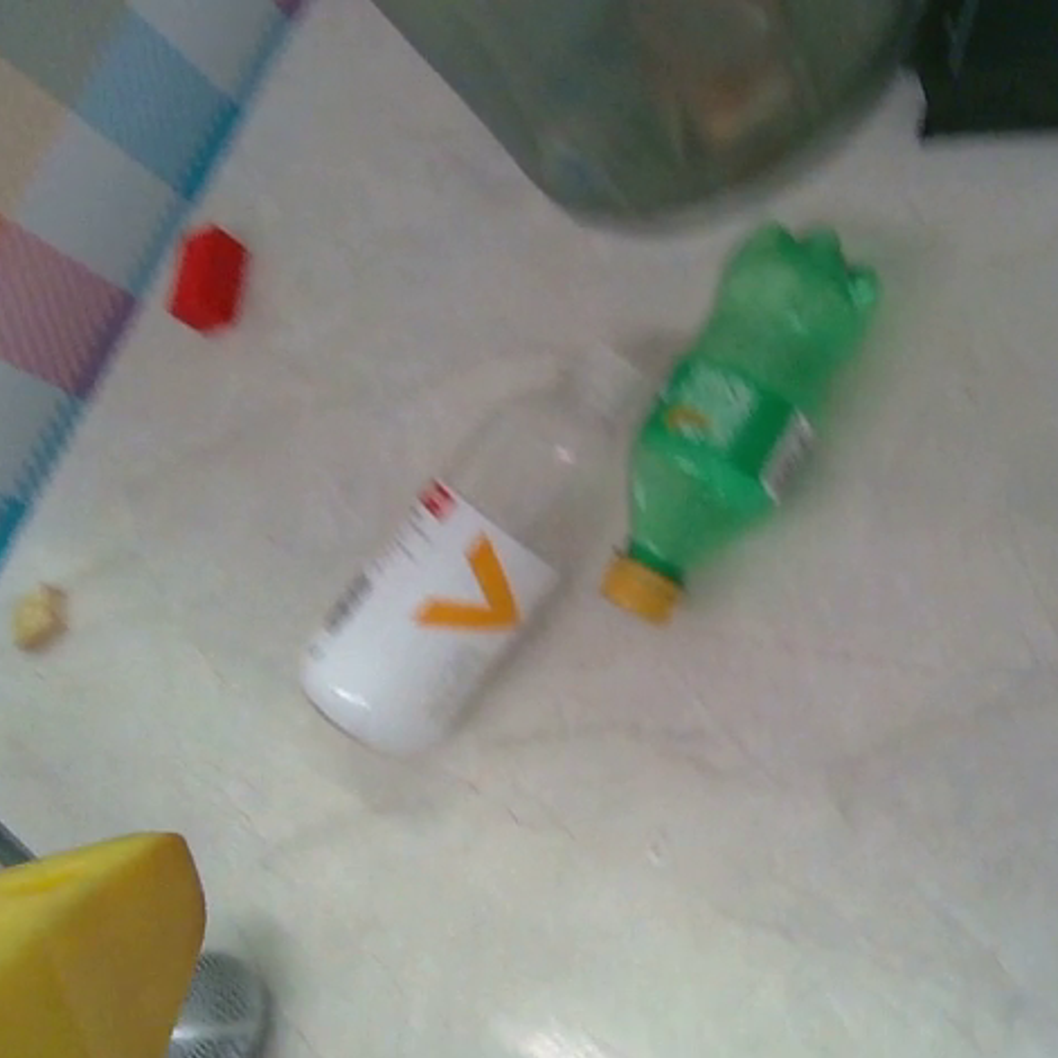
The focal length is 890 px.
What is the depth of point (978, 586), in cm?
31.5
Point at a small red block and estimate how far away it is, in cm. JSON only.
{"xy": [210, 282], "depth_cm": 55.0}
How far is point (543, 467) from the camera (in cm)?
41.2
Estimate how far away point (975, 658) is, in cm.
30.8
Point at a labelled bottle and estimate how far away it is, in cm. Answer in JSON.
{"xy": [424, 624], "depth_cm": 33.9}
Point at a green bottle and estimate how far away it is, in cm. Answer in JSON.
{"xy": [723, 437], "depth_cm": 31.4}
